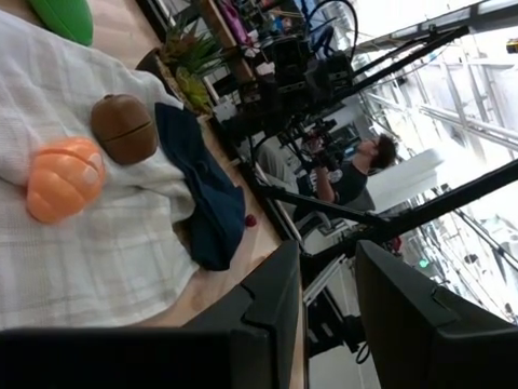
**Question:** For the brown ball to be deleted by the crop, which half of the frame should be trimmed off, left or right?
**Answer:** Left.

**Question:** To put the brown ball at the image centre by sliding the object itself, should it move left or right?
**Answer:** Right.

